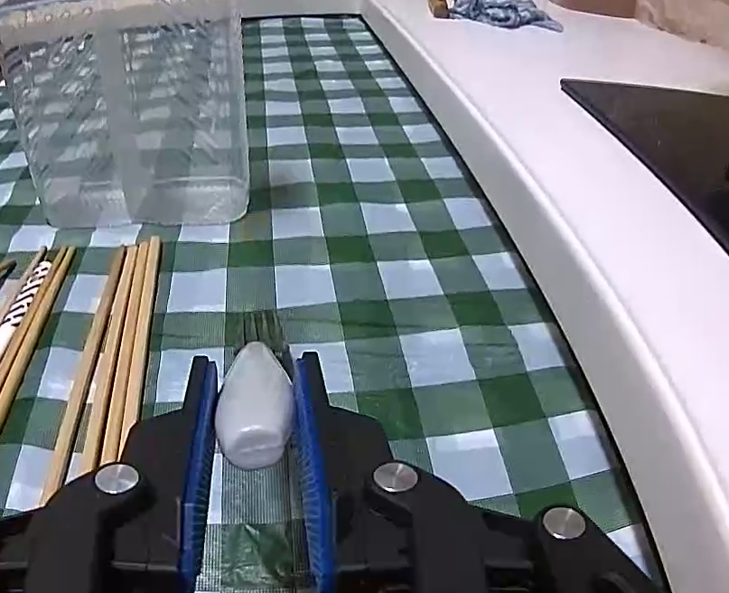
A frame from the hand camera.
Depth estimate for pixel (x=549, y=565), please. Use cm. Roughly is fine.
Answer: 7
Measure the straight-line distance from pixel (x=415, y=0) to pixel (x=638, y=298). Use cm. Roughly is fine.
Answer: 57
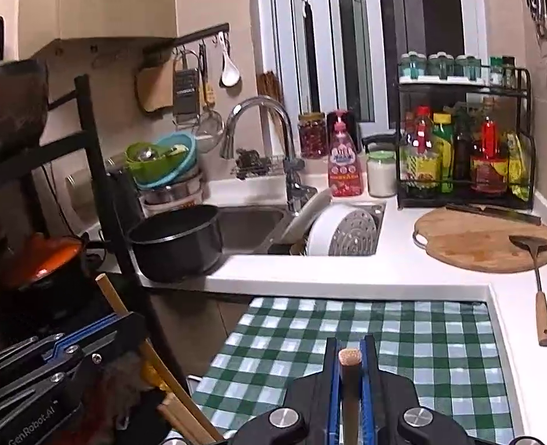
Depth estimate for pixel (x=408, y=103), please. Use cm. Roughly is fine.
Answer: 98
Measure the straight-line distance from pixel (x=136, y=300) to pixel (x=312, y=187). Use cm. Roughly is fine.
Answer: 62
